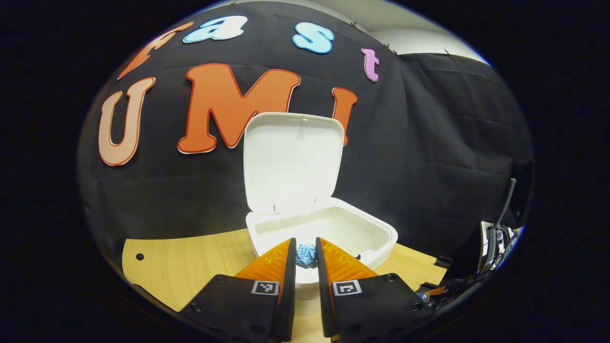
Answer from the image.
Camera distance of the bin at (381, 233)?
The bin at (381, 233) sits 211 mm from the camera.

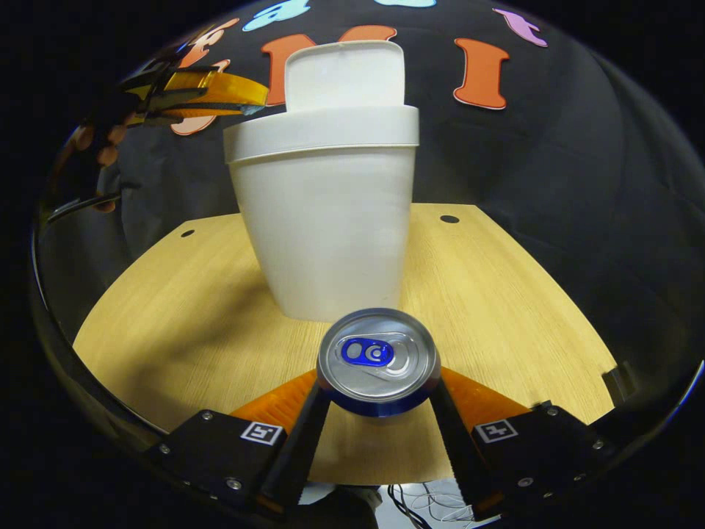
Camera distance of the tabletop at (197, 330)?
The tabletop at (197, 330) sits 290 mm from the camera.

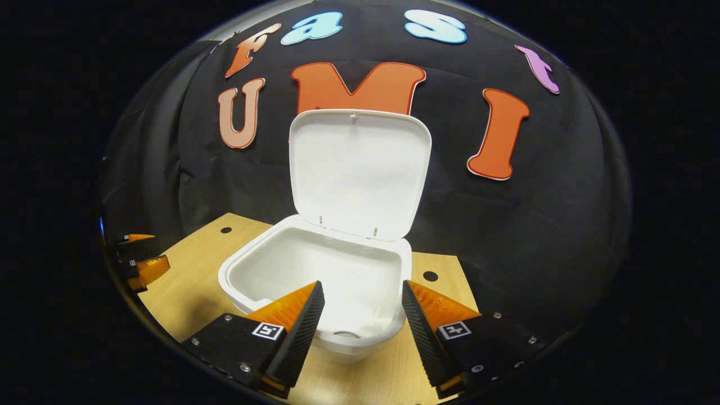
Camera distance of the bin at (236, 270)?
The bin at (236, 270) sits 158 mm from the camera.

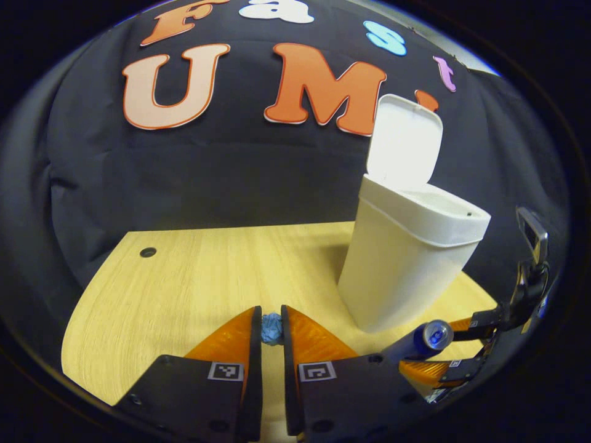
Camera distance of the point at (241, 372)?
The point at (241, 372) sits 50 mm from the camera.

